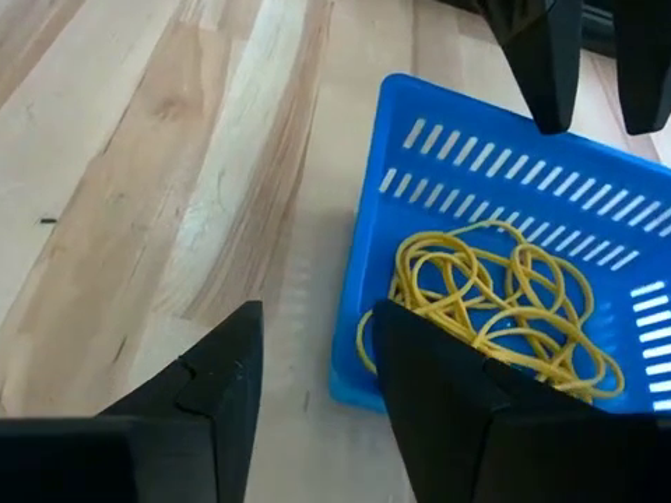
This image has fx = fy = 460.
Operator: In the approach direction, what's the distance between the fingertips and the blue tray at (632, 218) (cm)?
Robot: 8.7 cm
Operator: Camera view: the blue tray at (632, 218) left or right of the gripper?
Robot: Right
